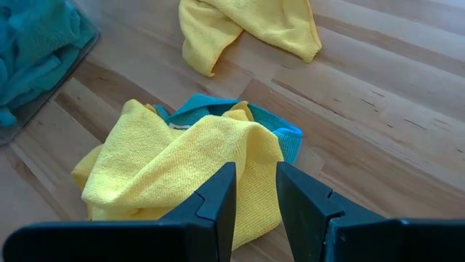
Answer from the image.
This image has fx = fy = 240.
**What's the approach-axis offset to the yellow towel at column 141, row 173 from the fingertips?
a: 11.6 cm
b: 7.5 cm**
b

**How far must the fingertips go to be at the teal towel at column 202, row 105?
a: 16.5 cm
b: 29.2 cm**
a

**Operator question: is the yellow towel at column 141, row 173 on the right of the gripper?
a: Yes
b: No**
b

